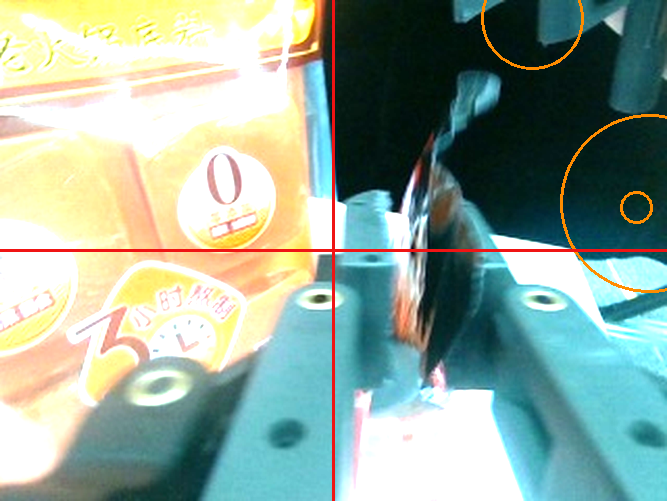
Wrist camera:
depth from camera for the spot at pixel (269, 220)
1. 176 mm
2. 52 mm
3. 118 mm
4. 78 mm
1. 176 mm

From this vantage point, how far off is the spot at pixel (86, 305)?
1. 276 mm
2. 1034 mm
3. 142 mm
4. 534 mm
3. 142 mm

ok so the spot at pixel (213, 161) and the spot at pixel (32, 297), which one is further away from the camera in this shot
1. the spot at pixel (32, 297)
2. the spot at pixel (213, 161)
2. the spot at pixel (213, 161)

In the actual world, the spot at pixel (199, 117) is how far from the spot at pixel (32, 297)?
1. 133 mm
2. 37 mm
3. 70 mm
3. 70 mm

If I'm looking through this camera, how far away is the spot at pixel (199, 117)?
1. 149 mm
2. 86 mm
1. 149 mm

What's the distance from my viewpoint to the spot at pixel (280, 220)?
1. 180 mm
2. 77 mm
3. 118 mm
1. 180 mm

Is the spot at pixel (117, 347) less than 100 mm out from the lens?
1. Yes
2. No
2. No

